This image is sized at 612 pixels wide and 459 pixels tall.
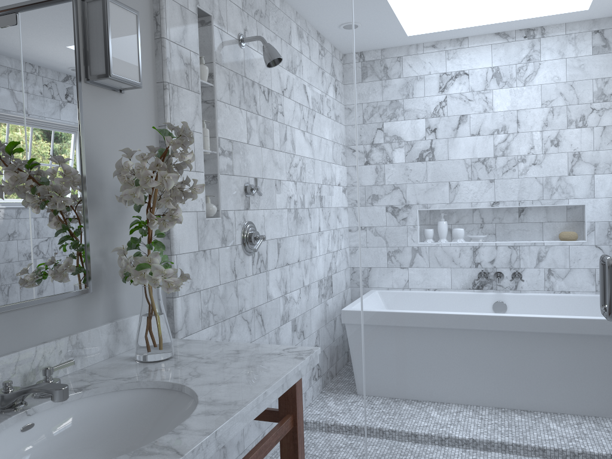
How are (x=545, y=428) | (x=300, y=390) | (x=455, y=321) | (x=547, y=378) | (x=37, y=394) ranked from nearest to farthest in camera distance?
(x=37, y=394)
(x=300, y=390)
(x=545, y=428)
(x=547, y=378)
(x=455, y=321)

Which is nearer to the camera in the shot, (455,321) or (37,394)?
(37,394)

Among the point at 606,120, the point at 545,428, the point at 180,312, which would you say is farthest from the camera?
the point at 606,120

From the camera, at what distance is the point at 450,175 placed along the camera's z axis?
5.91 m

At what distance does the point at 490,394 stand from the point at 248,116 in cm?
354

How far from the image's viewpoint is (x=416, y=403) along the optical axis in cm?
454

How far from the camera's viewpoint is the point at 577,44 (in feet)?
19.4

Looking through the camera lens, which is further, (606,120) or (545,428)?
(606,120)

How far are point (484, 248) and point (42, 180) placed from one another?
15.8ft

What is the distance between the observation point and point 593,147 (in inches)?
218

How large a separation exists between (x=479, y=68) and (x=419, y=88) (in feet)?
2.34

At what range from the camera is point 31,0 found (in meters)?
1.43

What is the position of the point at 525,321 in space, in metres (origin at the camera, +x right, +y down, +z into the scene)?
(1.84, 0.77, 4.44)

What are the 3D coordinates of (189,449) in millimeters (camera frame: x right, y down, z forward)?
(-223, 423, 1017)

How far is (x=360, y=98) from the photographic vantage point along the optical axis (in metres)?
6.67

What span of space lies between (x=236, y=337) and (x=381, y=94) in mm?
3623

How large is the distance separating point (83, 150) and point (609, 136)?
5.53m

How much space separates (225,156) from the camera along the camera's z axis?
5.33 meters

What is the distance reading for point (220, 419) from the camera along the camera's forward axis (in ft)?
3.81

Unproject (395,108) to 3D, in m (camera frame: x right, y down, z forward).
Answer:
(1.09, -1.47, 6.45)

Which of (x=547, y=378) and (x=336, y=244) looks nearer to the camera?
(x=547, y=378)

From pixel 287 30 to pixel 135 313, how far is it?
5.14 m

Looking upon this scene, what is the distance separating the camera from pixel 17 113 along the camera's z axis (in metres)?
1.38
